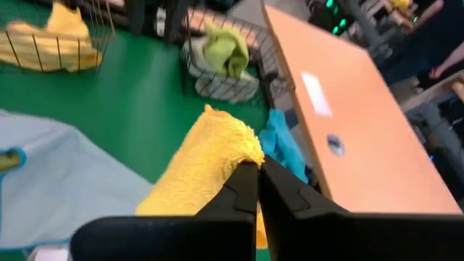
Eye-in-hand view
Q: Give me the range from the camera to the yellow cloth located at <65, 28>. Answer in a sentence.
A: The yellow cloth located at <65, 28> has a depth from the camera of 44.3 cm.
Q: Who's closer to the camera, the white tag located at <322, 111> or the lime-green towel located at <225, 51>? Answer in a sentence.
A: The nearer to the camera, of the white tag located at <322, 111> and the lime-green towel located at <225, 51>, is the lime-green towel.
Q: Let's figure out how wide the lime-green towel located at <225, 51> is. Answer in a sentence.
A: Width-wise, the lime-green towel located at <225, 51> comes in at 9.8 cm.
